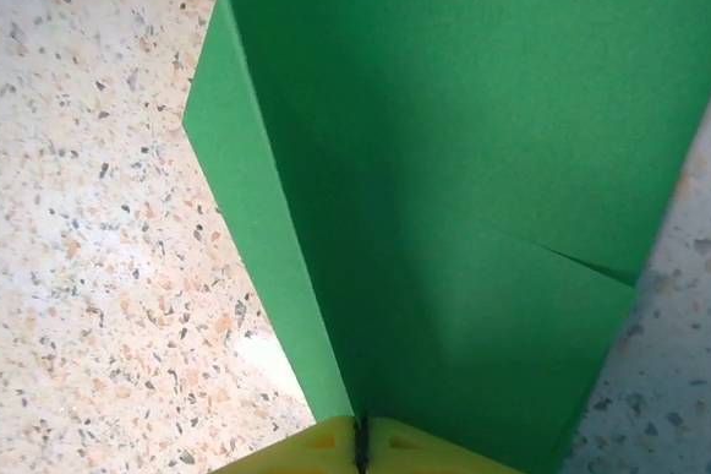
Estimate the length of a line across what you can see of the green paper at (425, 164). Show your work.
Actual size ≈ 10.0 cm
Opposite edges: (188, 101), (656, 226)
Size in the image = √((656 − 188)² + (226 − 101)²) = 484 px
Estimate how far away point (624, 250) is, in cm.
7.8
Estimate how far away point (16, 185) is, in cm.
14.0
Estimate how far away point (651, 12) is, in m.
0.07
